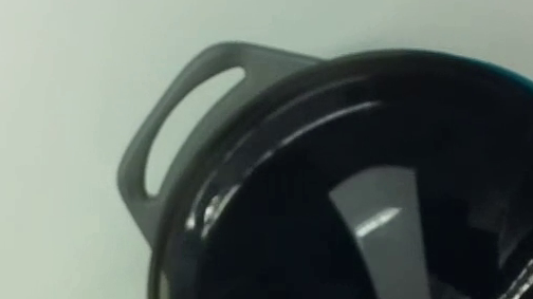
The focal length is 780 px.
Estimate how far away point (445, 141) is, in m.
0.173
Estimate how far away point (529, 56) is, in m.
0.256
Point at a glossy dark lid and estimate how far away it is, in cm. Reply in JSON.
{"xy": [394, 136], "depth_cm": 17.1}
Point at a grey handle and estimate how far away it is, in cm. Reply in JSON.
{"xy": [268, 64], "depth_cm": 17.3}
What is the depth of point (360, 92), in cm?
17.0
